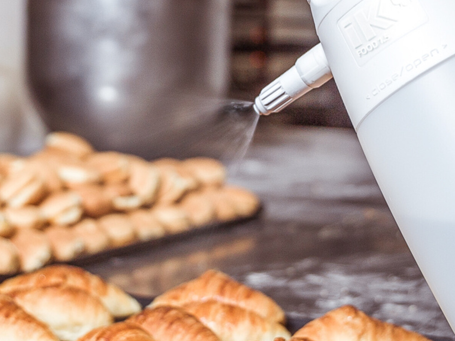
1. Depth of the stainless steel pot at (128,23) from the viewer? In inches, please.
81 inches
2. Estimate depth: the spray nozzle at (295,81). In inches, please.
45 inches
3. Camera distance of the surface at (386,101)? In inches, please.
42 inches
4. What distance is the surface at (400,167) from the camera at? In inches, please.
42 inches
